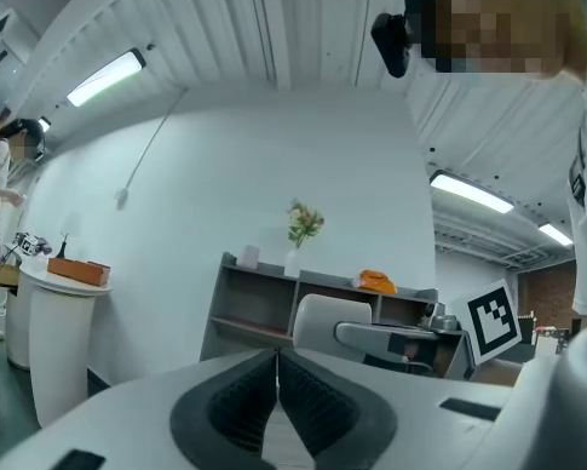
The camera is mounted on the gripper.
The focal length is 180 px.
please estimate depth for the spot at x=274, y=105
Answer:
Around 124.6 cm
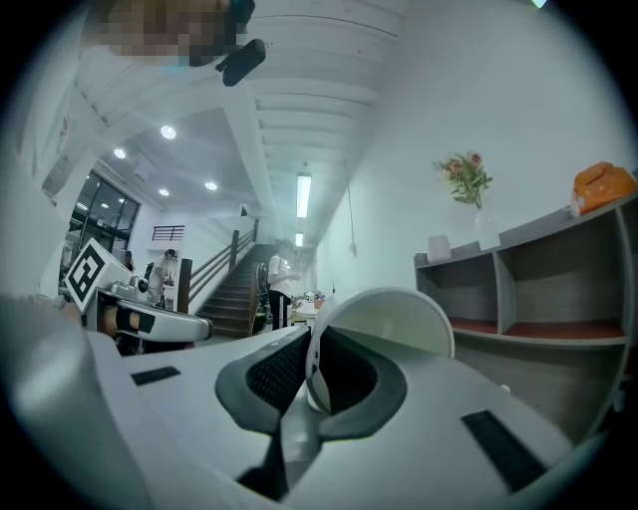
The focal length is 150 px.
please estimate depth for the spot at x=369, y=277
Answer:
Around 129.1 cm
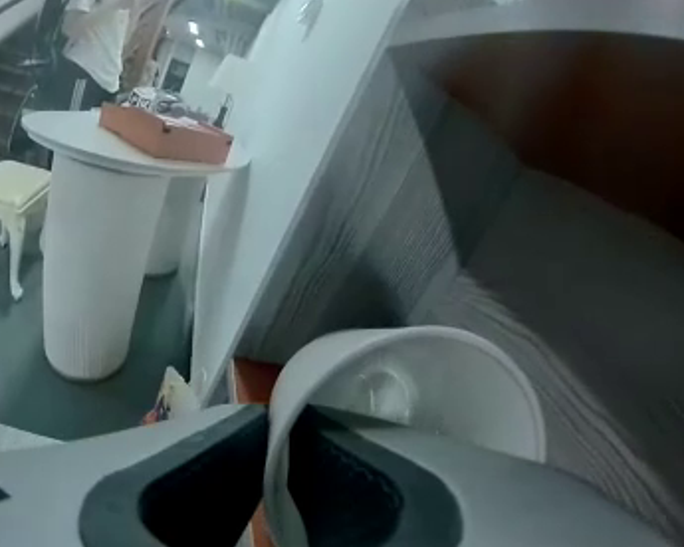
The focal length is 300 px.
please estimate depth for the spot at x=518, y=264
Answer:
Around 18.6 cm
